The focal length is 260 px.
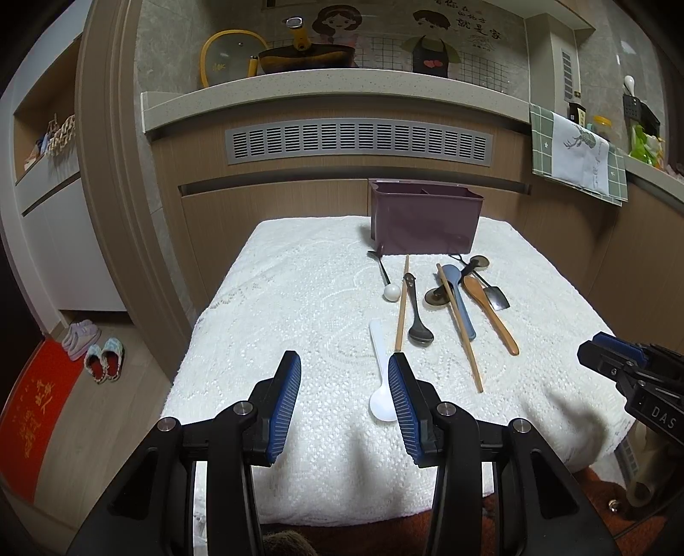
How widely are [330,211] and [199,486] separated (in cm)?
54.8

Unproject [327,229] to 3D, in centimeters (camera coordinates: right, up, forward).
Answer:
(-3.0, 11.9, 51.2)

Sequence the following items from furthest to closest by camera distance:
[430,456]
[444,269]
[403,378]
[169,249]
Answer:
[169,249] > [444,269] > [403,378] > [430,456]

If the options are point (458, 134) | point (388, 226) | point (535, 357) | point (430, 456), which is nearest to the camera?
point (430, 456)

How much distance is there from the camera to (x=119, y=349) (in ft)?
2.687

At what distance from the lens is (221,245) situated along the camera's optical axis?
60.3 centimetres

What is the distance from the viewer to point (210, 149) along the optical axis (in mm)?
467

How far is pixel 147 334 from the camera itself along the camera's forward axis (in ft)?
1.941

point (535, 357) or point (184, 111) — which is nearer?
point (535, 357)

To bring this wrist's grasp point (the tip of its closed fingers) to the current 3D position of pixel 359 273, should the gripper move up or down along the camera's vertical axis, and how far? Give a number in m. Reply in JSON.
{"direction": "up", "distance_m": 0.057}

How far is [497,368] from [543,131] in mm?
591

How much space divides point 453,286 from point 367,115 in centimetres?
38.1

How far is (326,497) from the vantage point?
0.474 ft

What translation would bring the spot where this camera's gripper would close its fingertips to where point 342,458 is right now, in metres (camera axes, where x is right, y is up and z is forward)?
(0.000, -0.094, 0.040)

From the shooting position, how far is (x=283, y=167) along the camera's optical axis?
1.665 feet

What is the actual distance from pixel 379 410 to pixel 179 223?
24.72 inches

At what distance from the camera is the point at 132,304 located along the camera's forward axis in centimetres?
53.0

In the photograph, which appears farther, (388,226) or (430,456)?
(388,226)

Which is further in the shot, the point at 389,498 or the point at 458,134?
the point at 458,134

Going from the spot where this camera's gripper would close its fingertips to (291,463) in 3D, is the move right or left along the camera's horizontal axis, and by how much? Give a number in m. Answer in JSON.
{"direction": "left", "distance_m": 0.039}

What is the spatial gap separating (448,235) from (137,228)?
625mm

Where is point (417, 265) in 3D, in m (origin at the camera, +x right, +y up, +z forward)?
(0.118, 0.038, 0.403)

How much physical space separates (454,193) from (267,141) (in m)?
0.389

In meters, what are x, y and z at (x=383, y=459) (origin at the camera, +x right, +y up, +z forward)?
(0.031, -0.130, 0.170)

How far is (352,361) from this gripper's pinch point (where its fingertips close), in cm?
12.7

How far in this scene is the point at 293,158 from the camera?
497mm

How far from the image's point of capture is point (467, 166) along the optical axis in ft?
1.664
